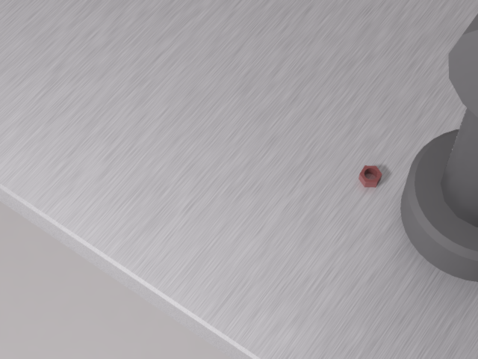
(1) Give me the depth of the surface at <258, 81>.
Solution: The camera is 0.649 meters from the surface at <258, 81>.
(2) Could you check if the nut @ <373, 171> is closer to the camera than 0.4 meters? Write 1 for yes and 0 for no.
Solution: 0
(3) I'd like to know the distance between the surface at <258, 81> and the nut @ <373, 171>.
Solution: Around 0.106 meters.
(4) Of the surface at <419, 206> and the surface at <455, 77>, which lies nearer to the camera?
Solution: Should be the surface at <455, 77>.
(5) Tell me the distance between the camera and the surface at <19, 4>.
Solution: It's roughly 0.687 meters from the lens.
(6) Is the surface at <416, 164> more distant from the camera than 0.35 meters? Write 1 for yes and 0 for no.
Solution: 1
(7) Tell me the distance between the camera and the surface at <168, 265>.
Solution: The surface at <168, 265> sits about 0.576 meters away.
